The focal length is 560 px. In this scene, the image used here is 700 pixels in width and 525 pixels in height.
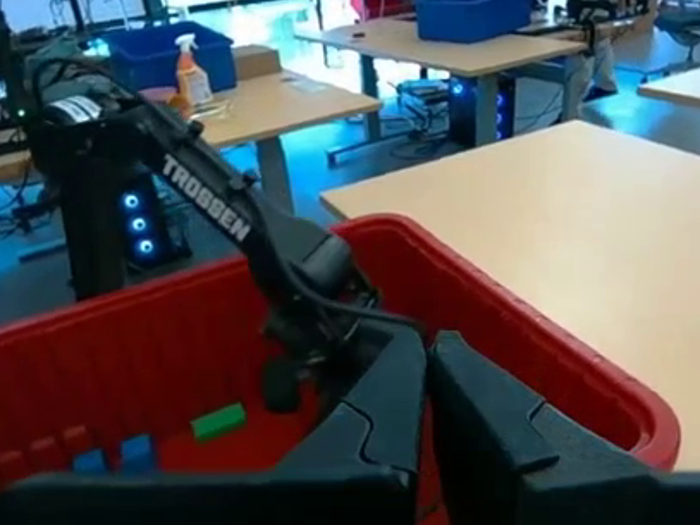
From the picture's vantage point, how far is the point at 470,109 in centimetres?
342.8

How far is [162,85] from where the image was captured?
2.287 metres

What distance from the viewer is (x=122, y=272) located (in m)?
0.616

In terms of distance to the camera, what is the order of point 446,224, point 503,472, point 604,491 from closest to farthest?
1. point 604,491
2. point 503,472
3. point 446,224

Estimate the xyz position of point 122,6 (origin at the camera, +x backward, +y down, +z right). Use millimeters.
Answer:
(-3648, -1646, -1453)

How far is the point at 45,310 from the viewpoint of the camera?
2.432 metres

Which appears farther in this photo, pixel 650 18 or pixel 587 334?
pixel 650 18

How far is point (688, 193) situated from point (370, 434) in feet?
3.733

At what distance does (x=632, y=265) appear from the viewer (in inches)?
32.40

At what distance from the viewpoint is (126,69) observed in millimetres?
2326

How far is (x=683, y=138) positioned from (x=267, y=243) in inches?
138.87

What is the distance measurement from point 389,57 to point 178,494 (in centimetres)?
299.4

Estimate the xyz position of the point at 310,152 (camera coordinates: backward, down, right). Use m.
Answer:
(-3.724, -0.729, -0.256)

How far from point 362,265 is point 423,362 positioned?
477 millimetres

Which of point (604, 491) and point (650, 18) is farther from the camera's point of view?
point (650, 18)

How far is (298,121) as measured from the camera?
6.524 feet

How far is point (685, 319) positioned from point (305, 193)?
2632 millimetres

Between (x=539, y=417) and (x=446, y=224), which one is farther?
(x=446, y=224)

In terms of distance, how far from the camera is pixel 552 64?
3.090 m

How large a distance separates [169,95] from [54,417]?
1.891 meters

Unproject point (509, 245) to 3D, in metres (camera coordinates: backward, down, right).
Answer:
(-0.920, -0.029, 0.267)

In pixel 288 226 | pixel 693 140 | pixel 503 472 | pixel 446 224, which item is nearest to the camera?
pixel 503 472

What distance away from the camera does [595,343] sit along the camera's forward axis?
693mm
